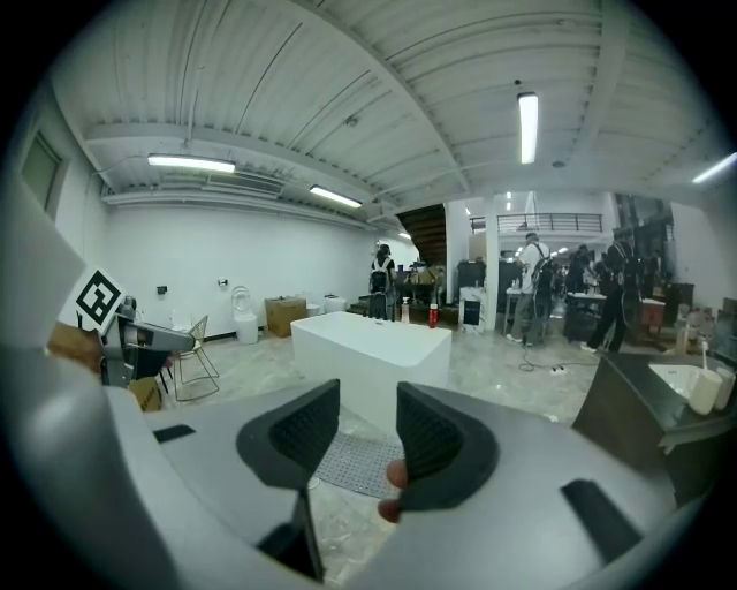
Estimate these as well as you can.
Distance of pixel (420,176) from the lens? Around 279.1 cm.
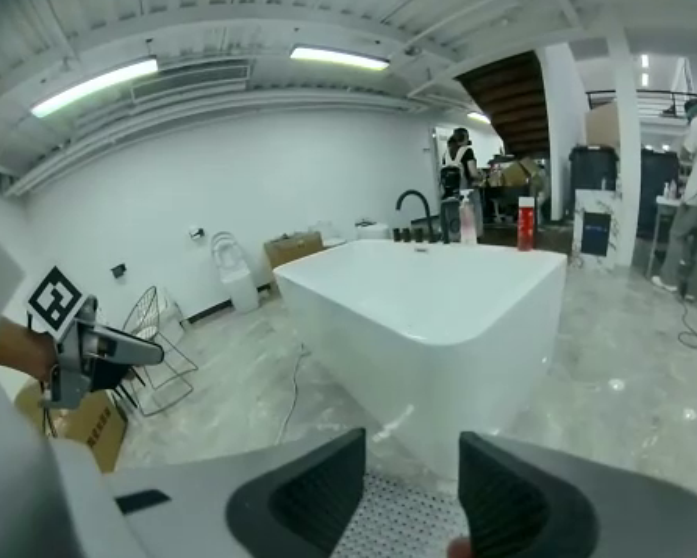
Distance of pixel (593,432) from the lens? Around 43.4 cm.
